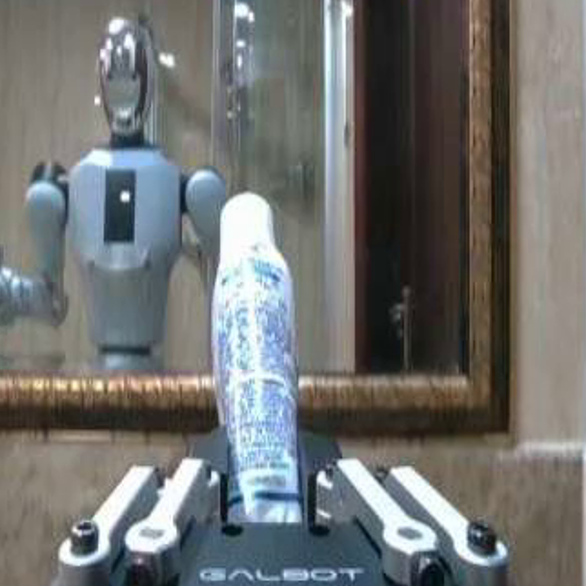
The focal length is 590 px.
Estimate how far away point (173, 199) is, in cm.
150.0
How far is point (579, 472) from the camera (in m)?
0.600
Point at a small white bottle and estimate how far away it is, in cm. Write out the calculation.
Position in the image: (255, 370)
Edges: (214, 359), (296, 356)
Span in pixels = √((296 - 214)² + (359 - 356)²) = 82 px
Physical span ≈ 3.2 cm
Distance = focal length × physical span / span in pixels = 590 × 3.2 / 82 = 23.0 cm
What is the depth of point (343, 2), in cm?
225.7
